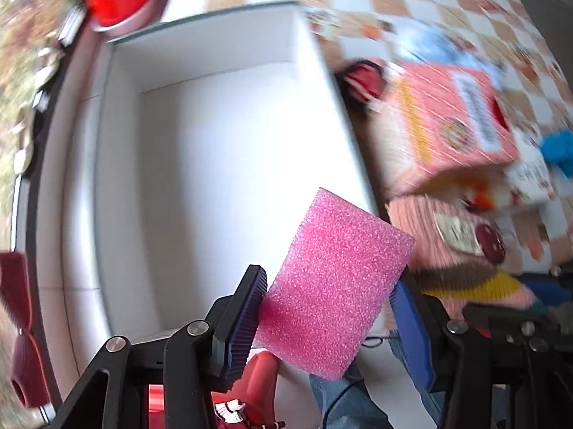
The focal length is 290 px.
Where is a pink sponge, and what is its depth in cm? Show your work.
Position in the image: (345, 260)
Opposite edges: (282, 263), (377, 313)
Size in pixels = √((377 - 282)² + (313 - 263)²) = 107 px
Actual size ≈ 4.0 cm
Distance from the camera = focal length · actual size / size in pixels = 290 · 4.0 / 107 = 10.8 cm
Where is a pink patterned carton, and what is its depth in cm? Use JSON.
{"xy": [437, 122], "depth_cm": 16.4}
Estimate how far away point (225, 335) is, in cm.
7.3
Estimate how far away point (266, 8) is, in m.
0.240
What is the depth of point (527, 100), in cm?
39.3
